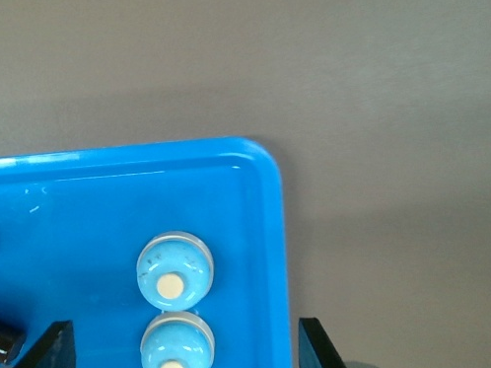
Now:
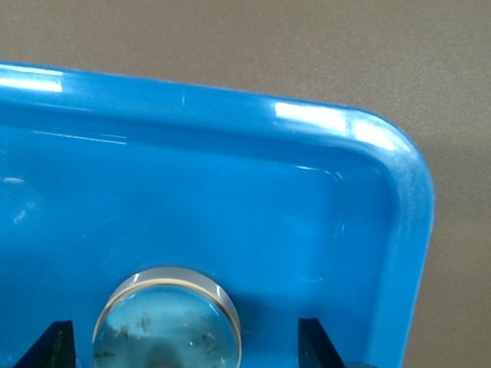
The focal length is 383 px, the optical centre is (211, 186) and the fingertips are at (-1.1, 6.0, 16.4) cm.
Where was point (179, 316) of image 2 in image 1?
[174, 250]
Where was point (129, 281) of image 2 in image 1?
[150, 242]
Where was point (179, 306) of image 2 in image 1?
[174, 246]
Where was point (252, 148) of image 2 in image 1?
[193, 163]
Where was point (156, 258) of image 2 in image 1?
[161, 228]
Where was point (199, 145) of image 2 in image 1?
[167, 167]
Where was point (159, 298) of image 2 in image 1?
[165, 245]
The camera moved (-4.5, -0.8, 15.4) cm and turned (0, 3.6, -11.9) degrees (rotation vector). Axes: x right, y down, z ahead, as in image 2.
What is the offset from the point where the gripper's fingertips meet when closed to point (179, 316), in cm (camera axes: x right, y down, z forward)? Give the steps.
Match in image 1: (174, 250)
Lens distortion: small
With the camera's turn undone = (174, 250) rotated by (0, -3.6, 11.9) degrees = (137, 239)
Parallax in y = 239 - 316 = -77 px
Pixels from centre = 239 - 186 = 53 px
Depth = (focal length * move down - pixels from centre * move ahead) / parallax = (383 * (-0.8) - 53 * 15.4) / (-77) = (-306.4 - 816.2) / (-77) = -1122.6 / (-77) = 14.6 cm
Right of the camera = (x - centre x) * depth / focal length = (179 - 211) * 14.6 / 383 = -1.2 cm
Down from the camera = (y - centre y) * depth / focal length = (316 - 186) * 14.6 / 383 = 5.0 cm
Offset = (right, down, depth) - fingertips = (-1.2, 5.0, 14.6) - (-1.1, 6.0, 16.4) = (-0.1, -1.0, -1.8) cm
Would the fingertips close on that exact spot? maybe
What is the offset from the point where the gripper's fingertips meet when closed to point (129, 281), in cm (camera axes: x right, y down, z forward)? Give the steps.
Match in image 1: (150, 242)
Lens distortion: small
With the camera's turn undone = (150, 242) rotated by (0, -3.6, 11.9) degrees = (115, 226)
Parallax in y = 226 - 281 = -55 px
Pixels from centre = 226 - 186 = 40 px
Depth = (focal length * move down - pixels from centre * move ahead) / parallax = (383 * (-0.8) - 40 * 15.4) / (-55) = (-306.4 - 616) / (-55) = -922.4 / (-55) = 16.8 cm
Right of the camera = (x - centre x) * depth / focal length = (129 - 211) * 16.8 / 383 = -3.6 cm
Down from the camera = (y - centre y) * depth / focal length = (281 - 186) * 16.8 / 383 = 4.2 cm
Offset = (right, down, depth) - fingertips = (-3.6, 4.2, 16.8) - (-1.1, 6.0, 16.4) = (-2.5, -1.8, 0.4) cm
Would the fingertips close on that exact spot? maybe
